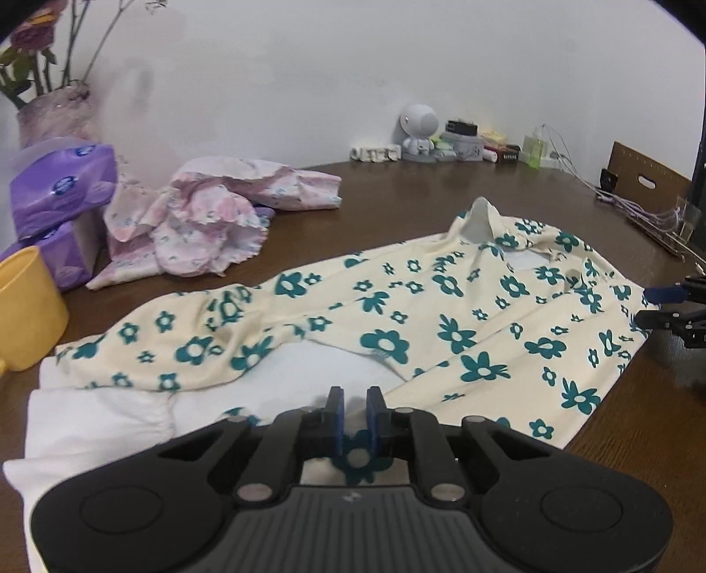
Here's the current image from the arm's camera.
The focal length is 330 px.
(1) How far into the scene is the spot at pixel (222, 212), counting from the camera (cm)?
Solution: 28 cm.
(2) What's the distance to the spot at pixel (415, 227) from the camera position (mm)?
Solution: 369 mm.
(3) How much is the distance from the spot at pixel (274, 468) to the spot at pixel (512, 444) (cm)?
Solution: 6 cm.
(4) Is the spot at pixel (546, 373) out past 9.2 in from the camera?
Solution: No.
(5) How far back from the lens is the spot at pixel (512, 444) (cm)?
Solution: 8 cm.
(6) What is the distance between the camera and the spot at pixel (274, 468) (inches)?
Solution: 3 in.
